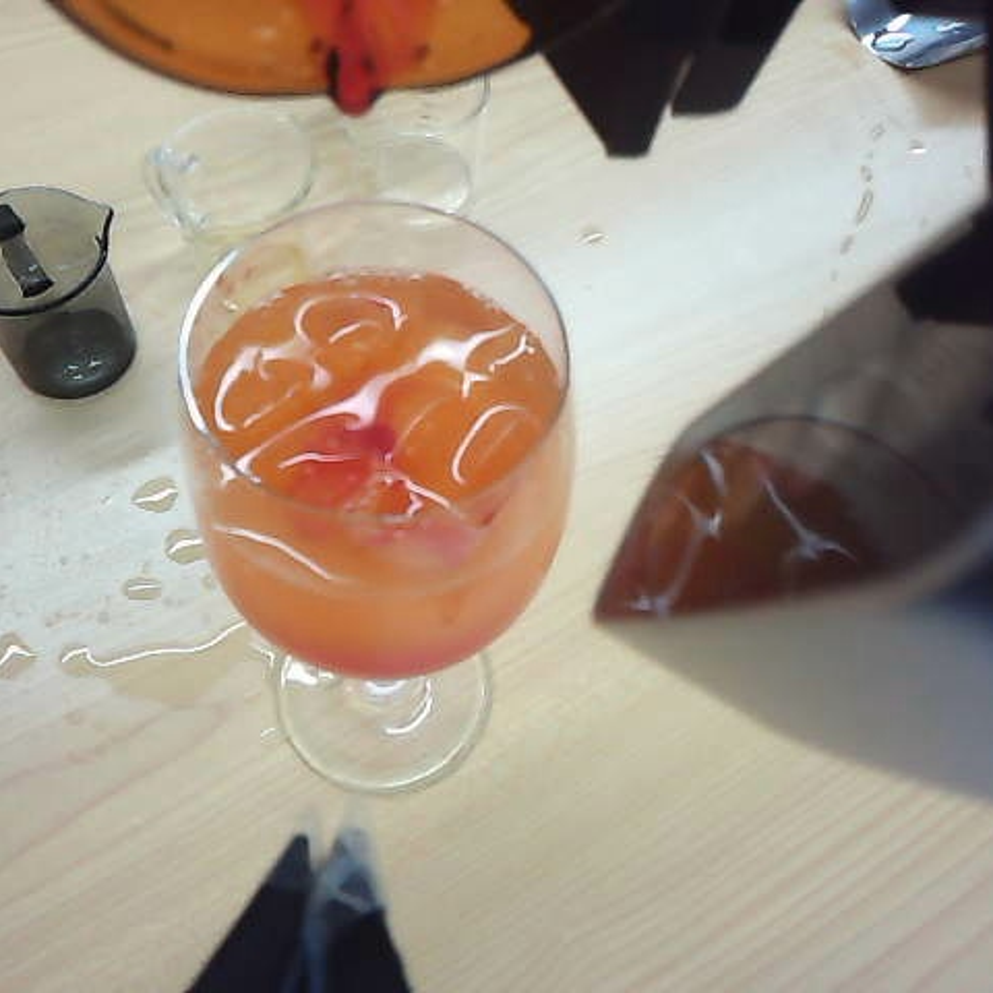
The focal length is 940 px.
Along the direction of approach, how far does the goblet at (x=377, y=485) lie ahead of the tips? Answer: roughly 82 mm
